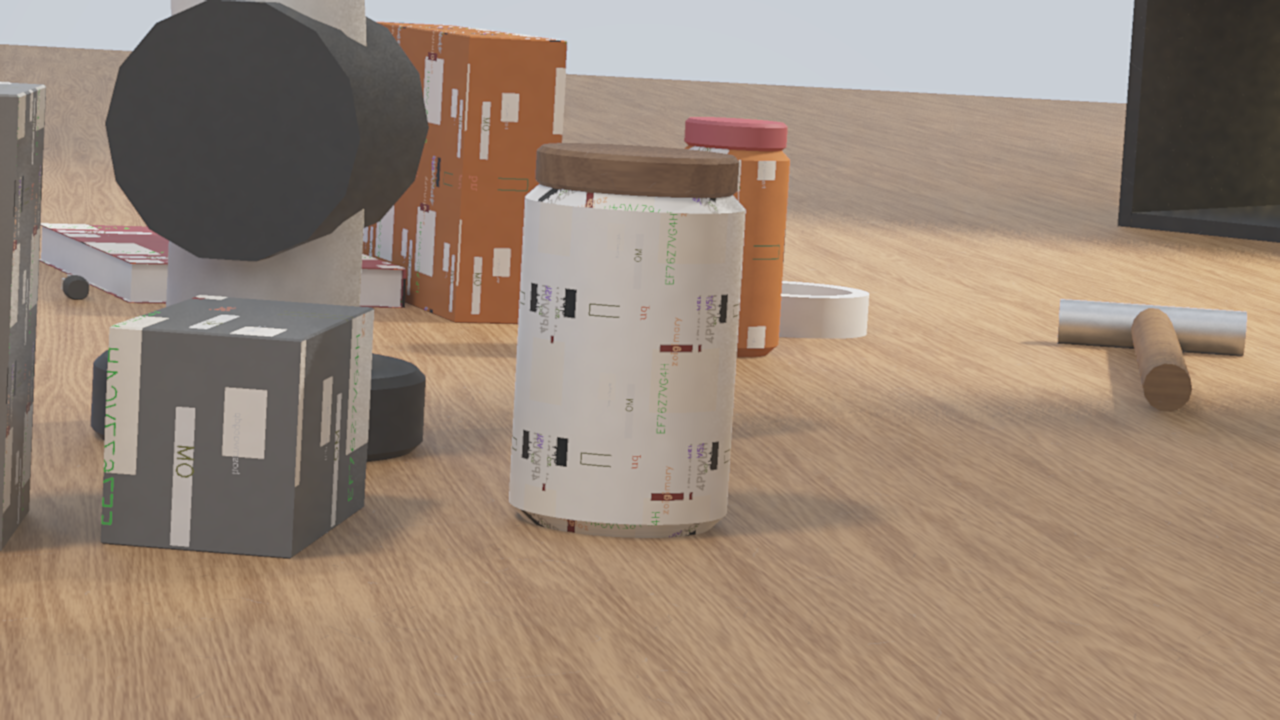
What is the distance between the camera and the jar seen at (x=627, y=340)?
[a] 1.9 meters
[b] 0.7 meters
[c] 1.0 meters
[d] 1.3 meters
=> d
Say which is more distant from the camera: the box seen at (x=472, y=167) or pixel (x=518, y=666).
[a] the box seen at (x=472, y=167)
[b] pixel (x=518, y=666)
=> a
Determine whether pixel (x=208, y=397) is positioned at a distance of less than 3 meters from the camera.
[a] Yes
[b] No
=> a
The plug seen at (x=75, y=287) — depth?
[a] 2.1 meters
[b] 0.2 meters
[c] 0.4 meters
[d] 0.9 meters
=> a
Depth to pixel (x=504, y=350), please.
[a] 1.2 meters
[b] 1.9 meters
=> b
